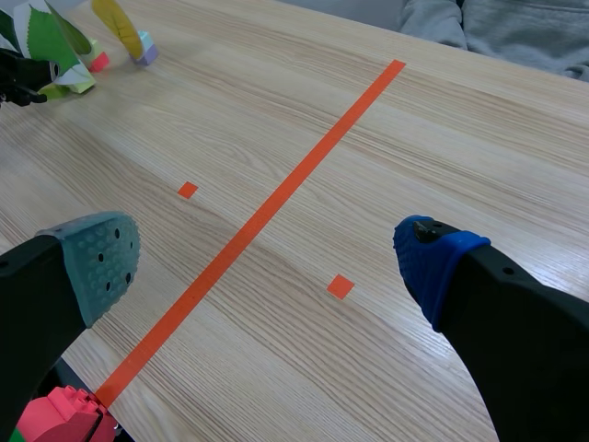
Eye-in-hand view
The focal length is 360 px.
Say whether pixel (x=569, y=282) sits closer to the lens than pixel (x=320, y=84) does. Yes
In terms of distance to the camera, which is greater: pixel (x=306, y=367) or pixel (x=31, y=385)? Pixel (x=306, y=367)
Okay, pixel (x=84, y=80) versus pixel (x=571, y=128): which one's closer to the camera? Pixel (x=571, y=128)
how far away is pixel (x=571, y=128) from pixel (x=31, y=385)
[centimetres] 51.5 centimeters
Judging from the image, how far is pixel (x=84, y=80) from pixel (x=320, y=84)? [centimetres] 36.8 centimeters
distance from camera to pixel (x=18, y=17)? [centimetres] 44.1 centimeters
